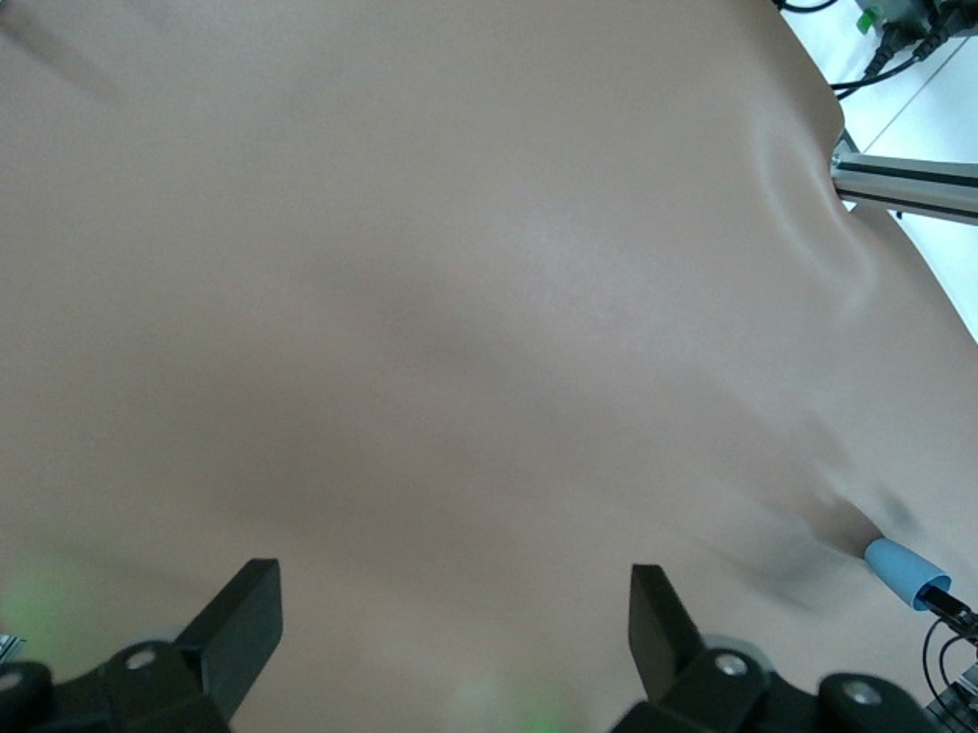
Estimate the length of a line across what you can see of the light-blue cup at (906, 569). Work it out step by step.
Real span ~ 6.7 cm
Edges: (891, 588), (918, 556)
Span in pixels = sqrt((918 - 891)**2 + (588 - 556)**2) = 42 px
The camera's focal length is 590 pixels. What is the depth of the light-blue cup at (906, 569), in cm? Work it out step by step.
Depth = focal length * real span / span in pixels = 590 * 6.7 / 42 = 94.1 cm
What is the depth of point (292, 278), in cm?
54.6
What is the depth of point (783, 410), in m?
0.800
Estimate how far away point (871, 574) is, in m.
1.028
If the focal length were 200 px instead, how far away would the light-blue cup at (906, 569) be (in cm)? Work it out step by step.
Depth = focal length * real span / span in pixels = 200 * 6.7 / 42 = 31.9 cm
